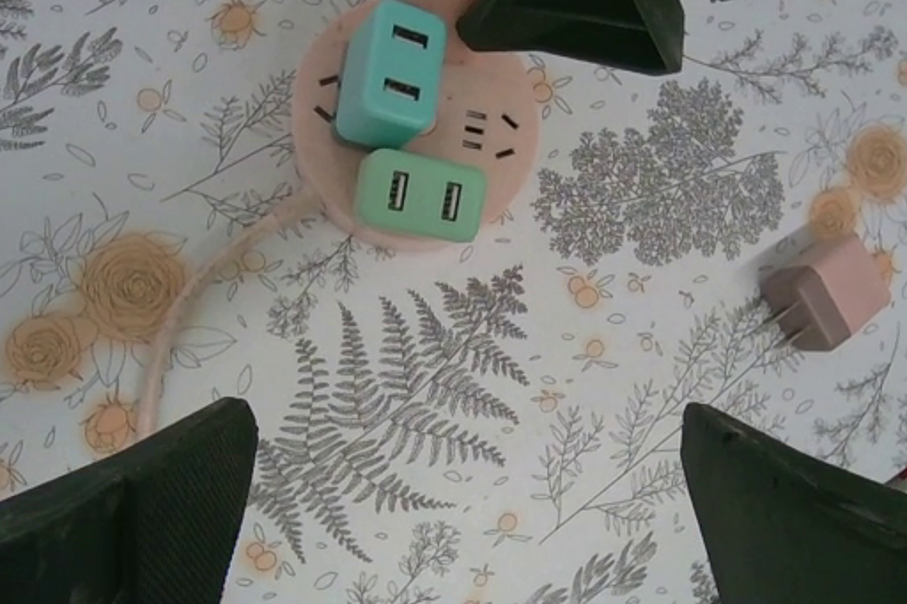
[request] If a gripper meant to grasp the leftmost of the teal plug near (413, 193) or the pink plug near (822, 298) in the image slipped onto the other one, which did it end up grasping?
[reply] the pink plug
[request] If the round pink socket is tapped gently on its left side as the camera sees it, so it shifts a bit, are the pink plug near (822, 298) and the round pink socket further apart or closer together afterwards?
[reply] closer together
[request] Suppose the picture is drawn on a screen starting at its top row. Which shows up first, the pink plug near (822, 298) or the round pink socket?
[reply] the round pink socket
